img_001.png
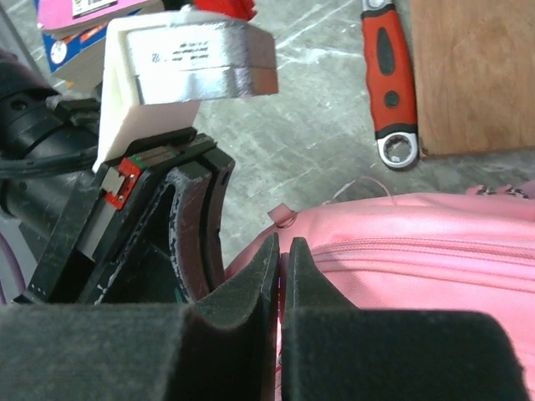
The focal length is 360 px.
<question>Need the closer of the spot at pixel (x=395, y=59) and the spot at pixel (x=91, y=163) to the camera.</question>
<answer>the spot at pixel (x=91, y=163)</answer>
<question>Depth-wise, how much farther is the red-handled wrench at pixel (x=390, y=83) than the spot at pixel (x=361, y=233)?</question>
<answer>12.8 cm</answer>
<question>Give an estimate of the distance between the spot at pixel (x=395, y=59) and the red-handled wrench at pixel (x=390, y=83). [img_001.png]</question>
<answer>1.9 cm</answer>
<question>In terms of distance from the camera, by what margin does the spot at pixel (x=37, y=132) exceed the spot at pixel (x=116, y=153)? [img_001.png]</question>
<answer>2.2 cm</answer>
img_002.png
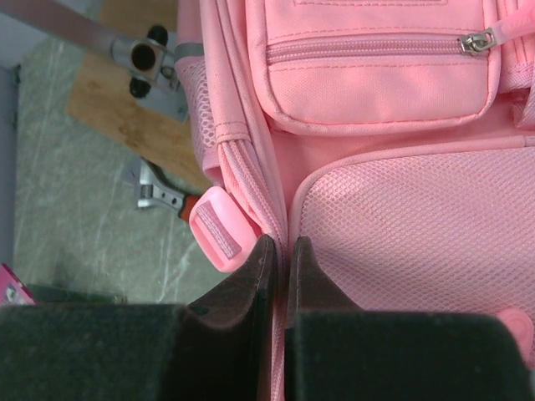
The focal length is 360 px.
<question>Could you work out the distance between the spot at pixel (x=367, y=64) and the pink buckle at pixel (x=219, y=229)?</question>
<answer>9.4 cm</answer>
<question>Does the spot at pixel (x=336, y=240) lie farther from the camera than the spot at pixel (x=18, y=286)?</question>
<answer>no</answer>
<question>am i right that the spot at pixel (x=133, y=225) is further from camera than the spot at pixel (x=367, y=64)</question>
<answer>yes</answer>
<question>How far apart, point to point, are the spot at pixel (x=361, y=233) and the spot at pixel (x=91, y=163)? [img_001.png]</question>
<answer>11.7 cm</answer>
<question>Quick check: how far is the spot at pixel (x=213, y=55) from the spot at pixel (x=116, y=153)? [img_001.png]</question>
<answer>5.3 cm</answer>
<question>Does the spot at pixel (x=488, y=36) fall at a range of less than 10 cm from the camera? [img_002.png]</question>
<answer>no</answer>
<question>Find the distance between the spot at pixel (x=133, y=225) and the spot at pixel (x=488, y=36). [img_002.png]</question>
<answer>43.7 cm</answer>
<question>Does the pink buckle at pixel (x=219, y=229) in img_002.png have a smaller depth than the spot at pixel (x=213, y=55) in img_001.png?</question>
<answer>no</answer>
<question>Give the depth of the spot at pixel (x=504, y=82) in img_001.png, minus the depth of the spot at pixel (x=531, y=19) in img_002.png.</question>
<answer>11.0 cm</answer>
